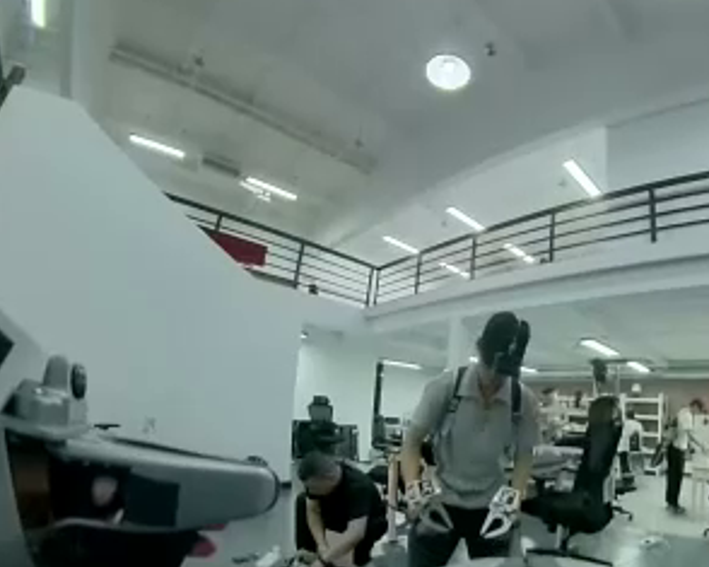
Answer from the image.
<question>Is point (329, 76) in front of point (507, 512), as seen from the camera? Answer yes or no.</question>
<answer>No</answer>
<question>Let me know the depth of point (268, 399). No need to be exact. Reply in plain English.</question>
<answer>That's 4.6 m.</answer>
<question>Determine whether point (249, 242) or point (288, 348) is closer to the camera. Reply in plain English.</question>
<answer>Going with point (288, 348).</answer>
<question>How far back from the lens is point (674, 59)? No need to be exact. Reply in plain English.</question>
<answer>Somewhere near 3.3 m.</answer>
